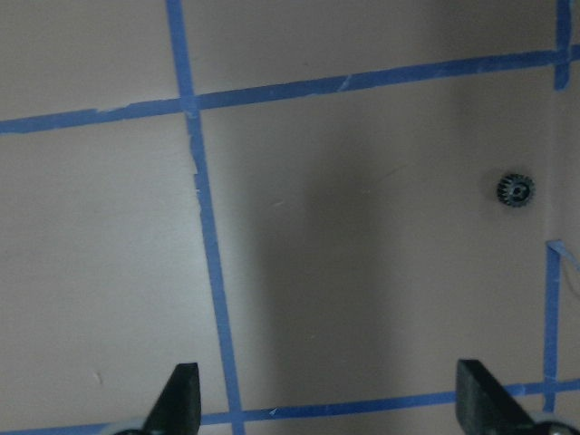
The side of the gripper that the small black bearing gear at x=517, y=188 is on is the right.
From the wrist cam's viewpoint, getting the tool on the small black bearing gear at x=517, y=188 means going up.
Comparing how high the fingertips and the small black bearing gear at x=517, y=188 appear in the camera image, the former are lower.
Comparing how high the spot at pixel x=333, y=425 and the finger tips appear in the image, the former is lower.
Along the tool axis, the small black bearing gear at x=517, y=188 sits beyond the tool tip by 5.3 inches.
